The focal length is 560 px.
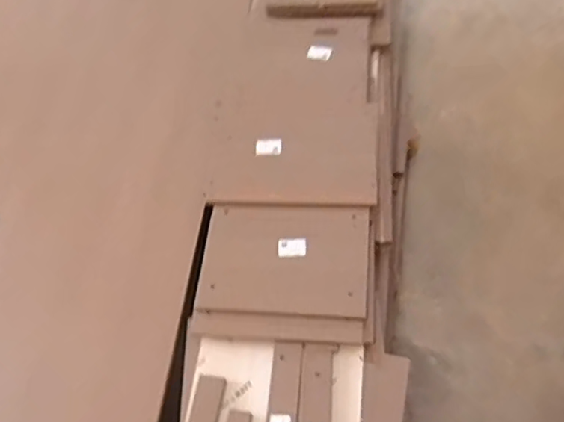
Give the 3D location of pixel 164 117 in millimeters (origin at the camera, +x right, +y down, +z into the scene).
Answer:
(-353, -277, 1728)

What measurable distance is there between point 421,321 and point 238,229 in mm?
582

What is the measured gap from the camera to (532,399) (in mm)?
1358

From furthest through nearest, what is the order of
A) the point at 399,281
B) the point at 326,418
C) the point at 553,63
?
the point at 553,63 > the point at 399,281 > the point at 326,418

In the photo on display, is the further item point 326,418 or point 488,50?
point 488,50

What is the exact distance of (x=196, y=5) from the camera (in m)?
1.652

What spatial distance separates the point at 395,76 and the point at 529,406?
950mm

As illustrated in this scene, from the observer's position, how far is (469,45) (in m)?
2.057

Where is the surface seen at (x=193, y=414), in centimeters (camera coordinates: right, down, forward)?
(-17.4, 40.3, 106.9)

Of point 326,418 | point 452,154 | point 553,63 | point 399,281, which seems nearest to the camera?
point 326,418

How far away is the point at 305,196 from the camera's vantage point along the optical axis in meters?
1.276

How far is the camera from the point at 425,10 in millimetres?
2038

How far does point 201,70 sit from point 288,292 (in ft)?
2.682

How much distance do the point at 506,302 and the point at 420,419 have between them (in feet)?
1.353

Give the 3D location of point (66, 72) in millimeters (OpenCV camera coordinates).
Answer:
(-634, -404, 1701)

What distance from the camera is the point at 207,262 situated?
119.4 cm

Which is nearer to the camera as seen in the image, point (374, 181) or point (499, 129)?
point (374, 181)

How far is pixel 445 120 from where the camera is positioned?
5.607 ft

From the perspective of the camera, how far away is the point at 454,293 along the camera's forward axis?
1509 mm

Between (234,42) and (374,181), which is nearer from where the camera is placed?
(374,181)

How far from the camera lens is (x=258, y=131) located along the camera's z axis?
1.375 m

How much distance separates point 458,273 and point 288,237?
588 mm

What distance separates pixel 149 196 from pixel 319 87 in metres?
0.631
